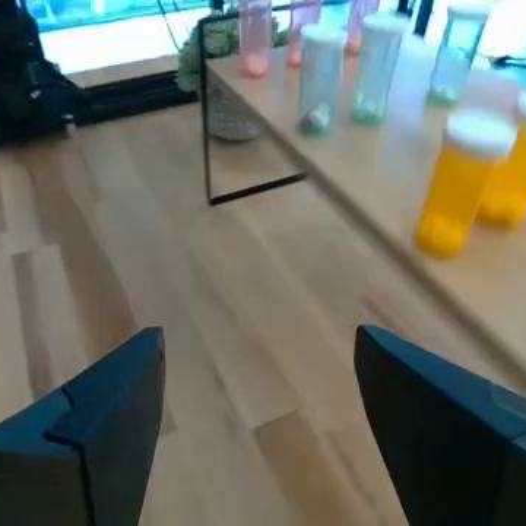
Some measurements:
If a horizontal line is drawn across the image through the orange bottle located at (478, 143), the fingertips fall below it.
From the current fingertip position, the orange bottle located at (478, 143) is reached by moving 8.7 cm to the right, 3.5 cm up and 8.8 cm forward.
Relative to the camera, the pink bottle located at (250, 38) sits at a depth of 36.2 cm.
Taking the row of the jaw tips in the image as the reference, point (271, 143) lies above it.
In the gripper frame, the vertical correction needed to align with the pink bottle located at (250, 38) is 9.0 cm up.
